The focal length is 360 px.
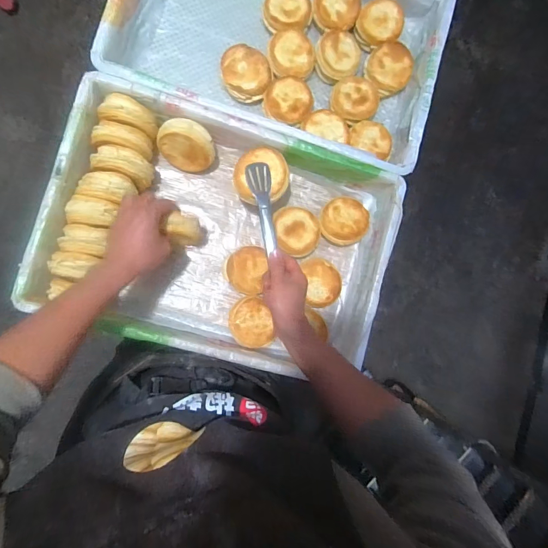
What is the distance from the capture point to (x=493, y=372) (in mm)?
1788

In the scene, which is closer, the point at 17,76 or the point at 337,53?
the point at 337,53

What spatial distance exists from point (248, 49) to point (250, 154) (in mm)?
257

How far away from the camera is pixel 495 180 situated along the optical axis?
1.824 m

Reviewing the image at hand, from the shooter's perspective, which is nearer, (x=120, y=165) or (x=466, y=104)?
(x=120, y=165)

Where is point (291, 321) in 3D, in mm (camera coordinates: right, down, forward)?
(27, 75, 567)

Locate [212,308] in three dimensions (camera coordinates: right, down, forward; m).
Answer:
(-0.124, 0.069, 0.726)

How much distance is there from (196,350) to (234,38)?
2.165 ft

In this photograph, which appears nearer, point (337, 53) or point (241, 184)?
point (241, 184)

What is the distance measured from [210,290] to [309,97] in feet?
1.433

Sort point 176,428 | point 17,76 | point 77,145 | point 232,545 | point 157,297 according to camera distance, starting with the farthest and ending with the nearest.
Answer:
point 17,76, point 157,297, point 77,145, point 176,428, point 232,545

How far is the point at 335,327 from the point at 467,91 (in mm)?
1832

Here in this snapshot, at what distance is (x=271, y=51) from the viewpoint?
2.389 feet

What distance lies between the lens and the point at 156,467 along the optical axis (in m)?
0.319

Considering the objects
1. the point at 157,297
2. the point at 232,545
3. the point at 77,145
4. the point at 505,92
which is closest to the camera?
the point at 232,545

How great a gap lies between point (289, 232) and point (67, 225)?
15.61 inches

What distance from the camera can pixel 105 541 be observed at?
0.243 m

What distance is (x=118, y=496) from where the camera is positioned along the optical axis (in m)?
0.288

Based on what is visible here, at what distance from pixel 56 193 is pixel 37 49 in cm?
139.3

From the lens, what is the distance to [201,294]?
2.373ft

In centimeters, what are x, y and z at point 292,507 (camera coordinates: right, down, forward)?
(1.4, 18.3, 28.1)

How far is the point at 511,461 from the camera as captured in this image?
1.715 metres

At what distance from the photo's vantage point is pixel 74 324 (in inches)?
17.52
